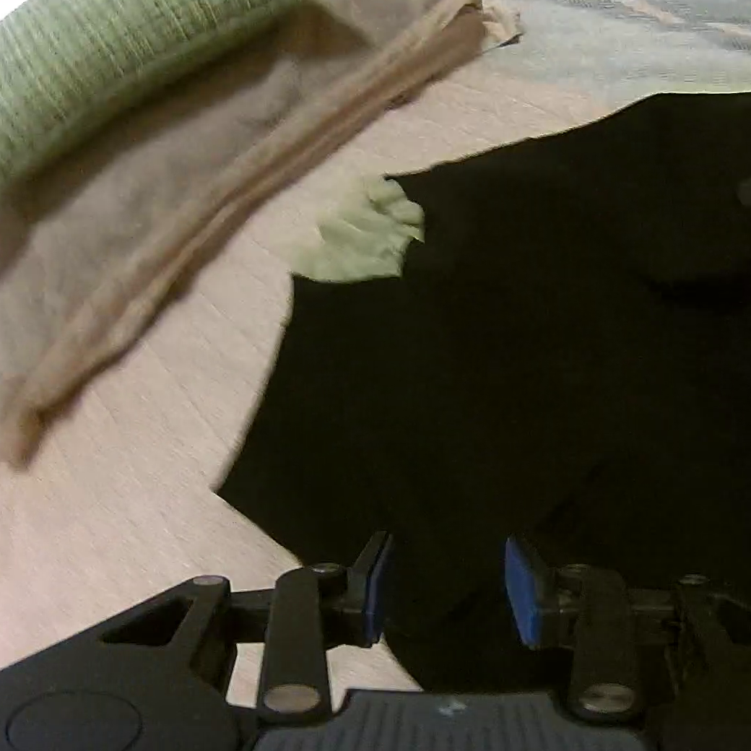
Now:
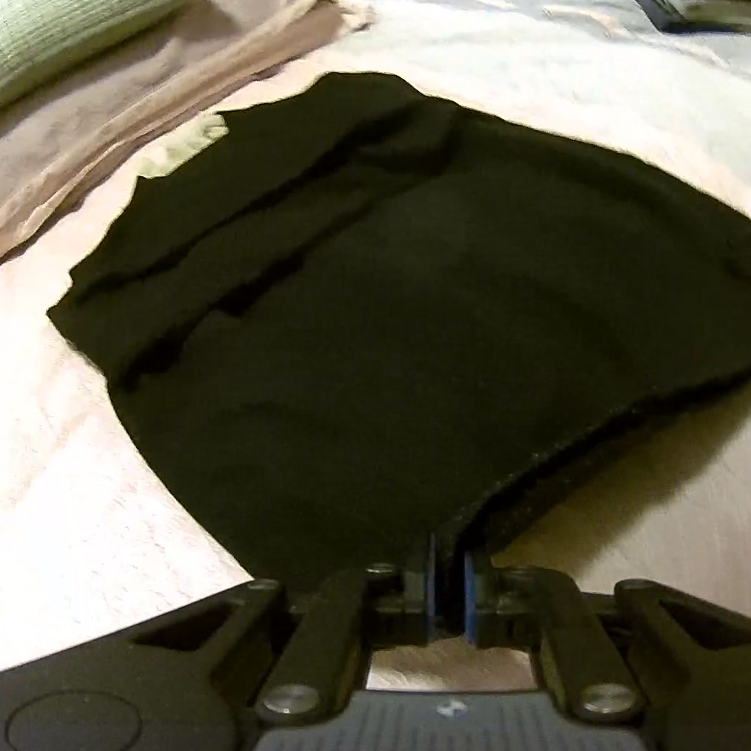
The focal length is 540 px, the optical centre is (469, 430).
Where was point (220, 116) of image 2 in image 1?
[395, 183]
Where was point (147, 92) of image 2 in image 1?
[262, 135]
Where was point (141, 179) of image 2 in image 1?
[299, 280]
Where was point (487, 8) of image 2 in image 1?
[648, 21]
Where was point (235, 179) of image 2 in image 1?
[477, 304]
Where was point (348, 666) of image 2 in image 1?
on the gripper
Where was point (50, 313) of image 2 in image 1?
[226, 494]
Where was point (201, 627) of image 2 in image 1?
on the gripper
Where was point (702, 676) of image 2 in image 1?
on the gripper
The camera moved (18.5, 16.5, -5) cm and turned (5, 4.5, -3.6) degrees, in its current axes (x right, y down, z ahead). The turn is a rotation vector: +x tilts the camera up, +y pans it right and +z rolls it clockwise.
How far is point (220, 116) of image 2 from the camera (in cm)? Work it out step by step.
In image 1: (395, 183)
Lens distortion: too large to triangulate
Estimated depth ~ 46.1 cm
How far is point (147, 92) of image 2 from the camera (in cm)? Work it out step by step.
In image 1: (262, 135)
Lens distortion: too large to triangulate
Estimated depth ~ 46.4 cm
